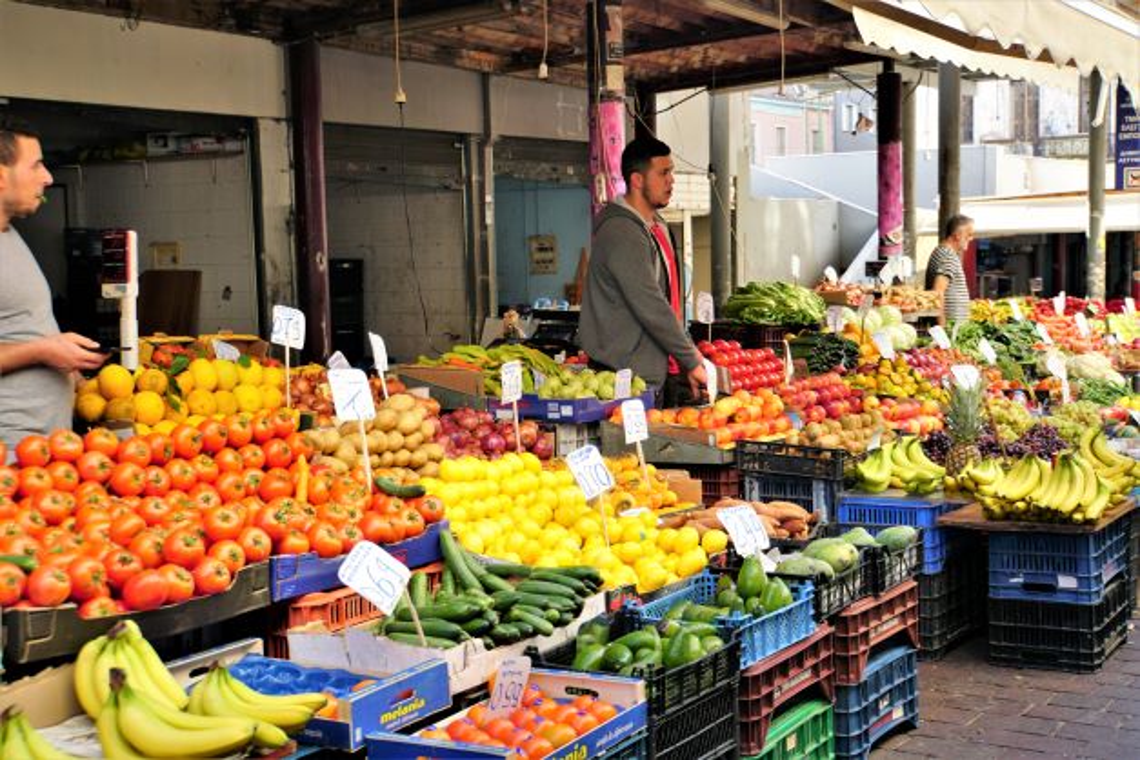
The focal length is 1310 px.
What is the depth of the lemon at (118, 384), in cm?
528.9
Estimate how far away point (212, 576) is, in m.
3.789
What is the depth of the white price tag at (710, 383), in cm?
715.6
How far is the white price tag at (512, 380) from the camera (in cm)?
635.9
